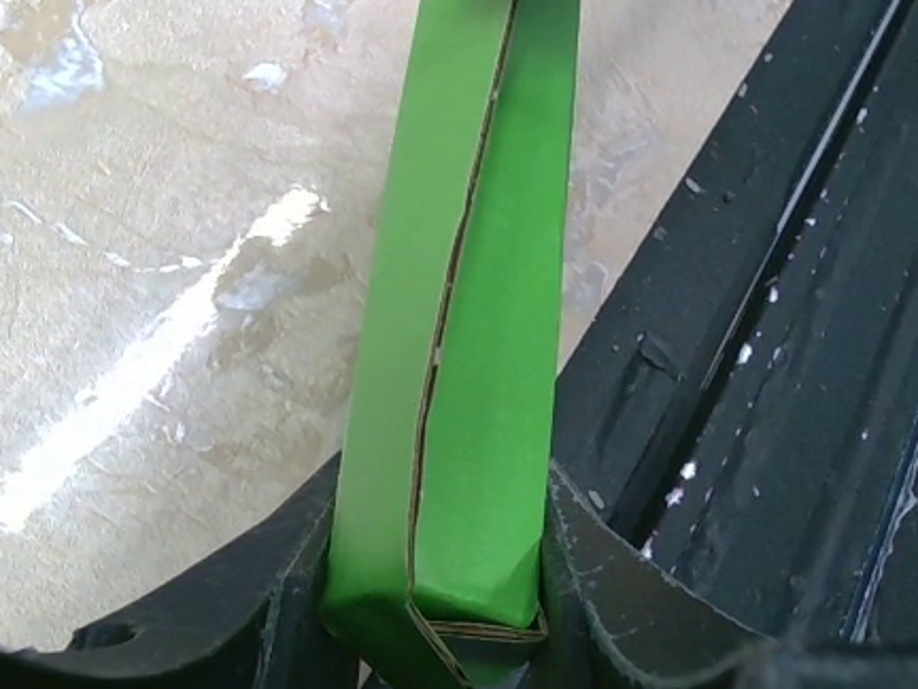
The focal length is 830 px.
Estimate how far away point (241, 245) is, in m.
0.197
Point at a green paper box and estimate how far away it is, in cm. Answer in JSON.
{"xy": [430, 594], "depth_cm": 9.7}
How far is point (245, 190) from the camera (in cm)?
20.2
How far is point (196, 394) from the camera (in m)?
0.183
